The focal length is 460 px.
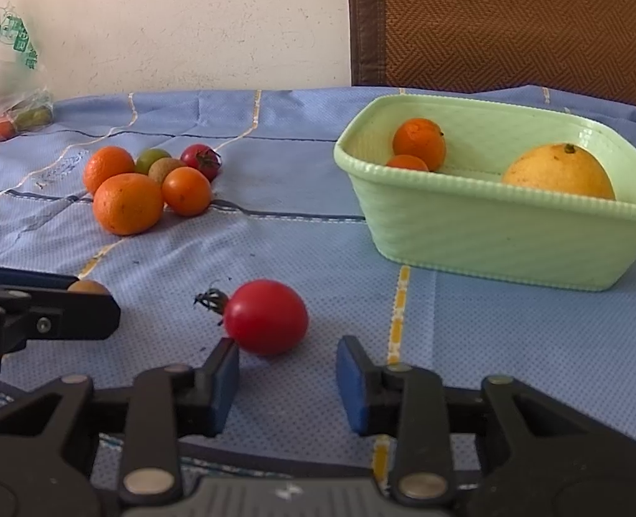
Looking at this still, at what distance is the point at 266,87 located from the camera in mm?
492

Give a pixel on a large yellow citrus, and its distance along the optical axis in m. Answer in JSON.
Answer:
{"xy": [558, 172], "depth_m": 0.190}

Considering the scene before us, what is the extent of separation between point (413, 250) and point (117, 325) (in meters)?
0.134

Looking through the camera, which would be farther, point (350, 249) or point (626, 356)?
point (350, 249)

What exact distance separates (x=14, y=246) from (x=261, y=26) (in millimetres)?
346

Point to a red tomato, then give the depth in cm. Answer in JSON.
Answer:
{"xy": [266, 316], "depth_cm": 16.0}

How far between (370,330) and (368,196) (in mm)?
58

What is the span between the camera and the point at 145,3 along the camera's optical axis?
45.5 centimetres

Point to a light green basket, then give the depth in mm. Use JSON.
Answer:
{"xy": [513, 239], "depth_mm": 188}

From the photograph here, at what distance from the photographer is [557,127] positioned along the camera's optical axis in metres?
0.294

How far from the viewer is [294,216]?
0.271 metres

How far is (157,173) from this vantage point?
282 millimetres

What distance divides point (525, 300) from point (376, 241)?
0.255ft

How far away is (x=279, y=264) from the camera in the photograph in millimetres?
225

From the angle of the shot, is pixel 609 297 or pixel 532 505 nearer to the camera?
pixel 532 505

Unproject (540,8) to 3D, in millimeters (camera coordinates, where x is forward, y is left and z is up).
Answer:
(369, -223, 241)

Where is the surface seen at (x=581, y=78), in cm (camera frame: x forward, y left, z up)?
(39.7, -27.5, 18.1)

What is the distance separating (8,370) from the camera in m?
0.158

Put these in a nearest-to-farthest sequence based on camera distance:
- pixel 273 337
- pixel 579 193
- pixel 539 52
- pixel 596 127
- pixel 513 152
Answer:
1. pixel 273 337
2. pixel 579 193
3. pixel 596 127
4. pixel 513 152
5. pixel 539 52

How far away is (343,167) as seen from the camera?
0.646 ft
